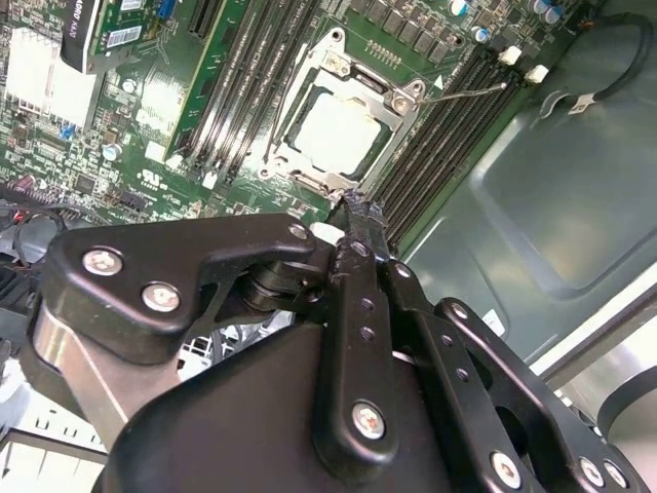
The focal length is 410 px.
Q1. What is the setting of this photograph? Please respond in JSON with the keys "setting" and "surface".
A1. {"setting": "the inside of an open computer or server chassis", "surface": "a green circuit board beside a grey metal panel"}

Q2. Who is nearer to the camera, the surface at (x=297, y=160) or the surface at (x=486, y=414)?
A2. That would be the surface at (x=486, y=414).

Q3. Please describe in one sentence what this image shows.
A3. A black robotic gripper with silver screws extends over a green computer motherboard that has a square processor socket area flanked by rows of memory slots, with a grey metal panel to the right.

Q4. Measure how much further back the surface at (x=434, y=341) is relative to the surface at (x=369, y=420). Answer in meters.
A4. by 0.028 m

